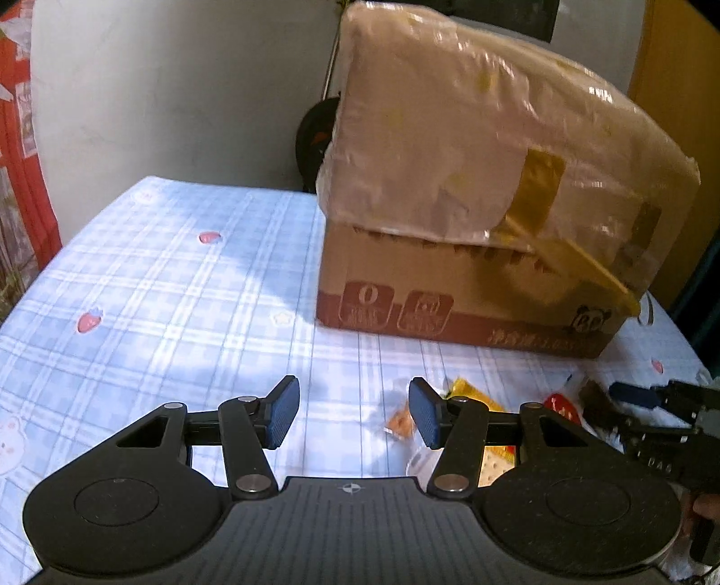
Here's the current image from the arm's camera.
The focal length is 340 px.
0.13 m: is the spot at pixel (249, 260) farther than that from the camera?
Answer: yes
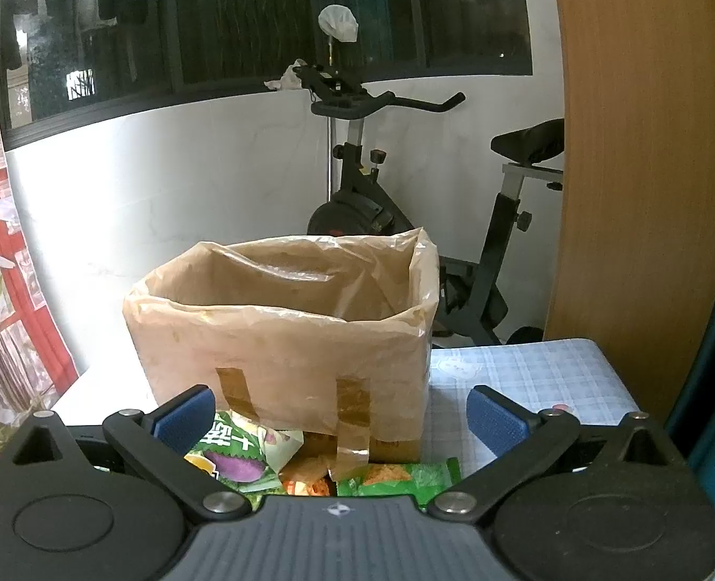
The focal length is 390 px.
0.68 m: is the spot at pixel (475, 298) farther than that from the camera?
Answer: yes
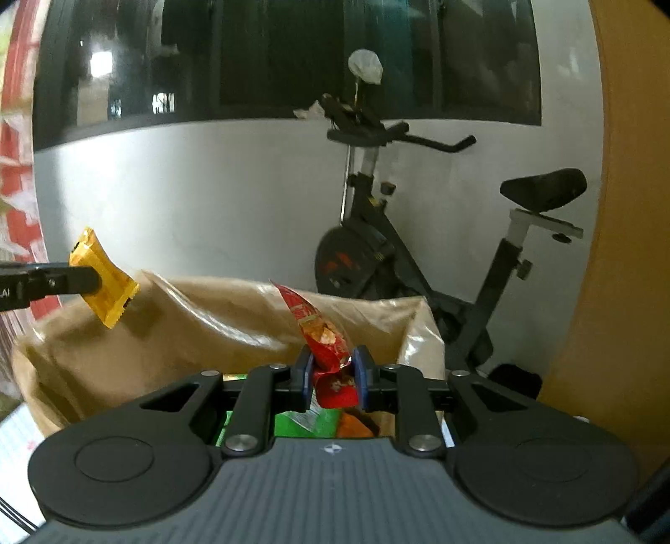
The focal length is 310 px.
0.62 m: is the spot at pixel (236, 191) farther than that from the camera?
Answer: yes
